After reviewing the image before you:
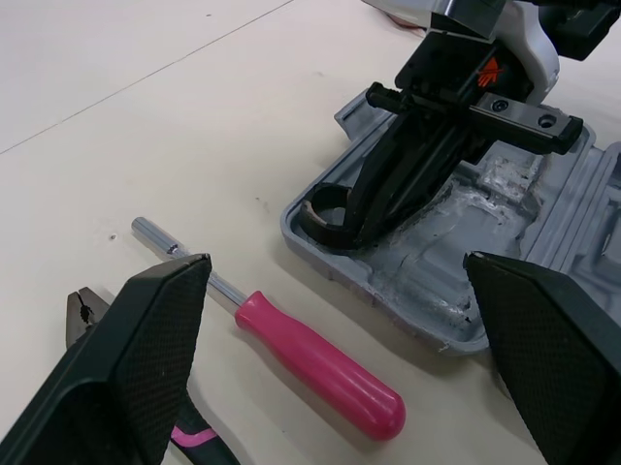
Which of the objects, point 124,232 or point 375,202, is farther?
point 124,232

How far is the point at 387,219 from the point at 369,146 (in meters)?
0.083

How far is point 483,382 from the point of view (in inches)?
6.92

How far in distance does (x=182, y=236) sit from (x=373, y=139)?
0.137m

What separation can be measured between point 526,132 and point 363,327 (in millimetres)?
115

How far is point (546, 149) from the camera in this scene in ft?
0.485

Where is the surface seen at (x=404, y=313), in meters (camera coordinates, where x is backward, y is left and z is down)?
(-0.171, -0.043, 0.037)

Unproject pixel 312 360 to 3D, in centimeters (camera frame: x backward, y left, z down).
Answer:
(-16.9, -0.2, 5.7)

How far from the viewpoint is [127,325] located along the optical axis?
0.062 m

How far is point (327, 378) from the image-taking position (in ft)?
0.534

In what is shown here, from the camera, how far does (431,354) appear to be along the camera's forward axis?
185 millimetres

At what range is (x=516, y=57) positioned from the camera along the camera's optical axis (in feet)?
0.528

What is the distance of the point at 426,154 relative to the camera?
17.5 centimetres

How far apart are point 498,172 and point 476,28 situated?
121 mm

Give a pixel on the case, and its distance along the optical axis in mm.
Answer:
(427,310), 189 mm

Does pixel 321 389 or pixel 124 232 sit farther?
pixel 124 232

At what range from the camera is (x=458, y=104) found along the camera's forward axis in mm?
159
